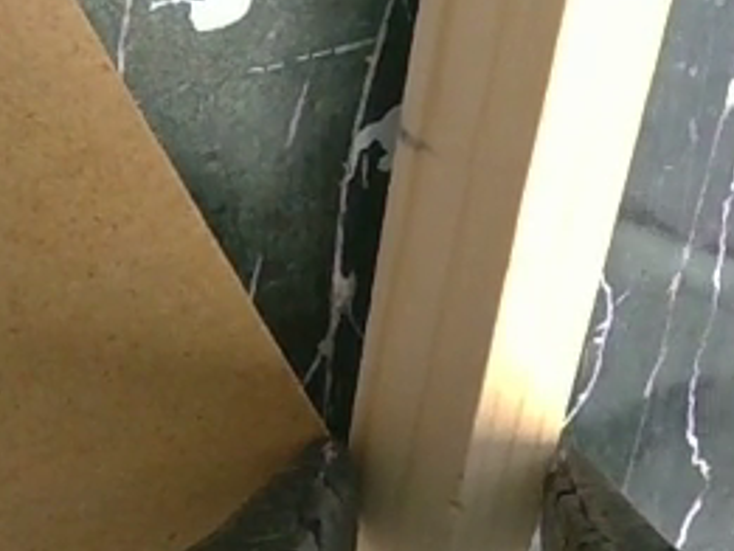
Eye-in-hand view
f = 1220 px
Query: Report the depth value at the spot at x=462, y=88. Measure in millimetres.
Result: About 125 mm
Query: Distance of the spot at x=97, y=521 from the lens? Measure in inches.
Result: About 5.2 in
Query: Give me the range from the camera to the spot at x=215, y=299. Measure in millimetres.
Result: About 128 mm
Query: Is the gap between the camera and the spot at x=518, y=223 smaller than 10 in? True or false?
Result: True
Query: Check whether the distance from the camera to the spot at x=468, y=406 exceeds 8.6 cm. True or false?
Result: True
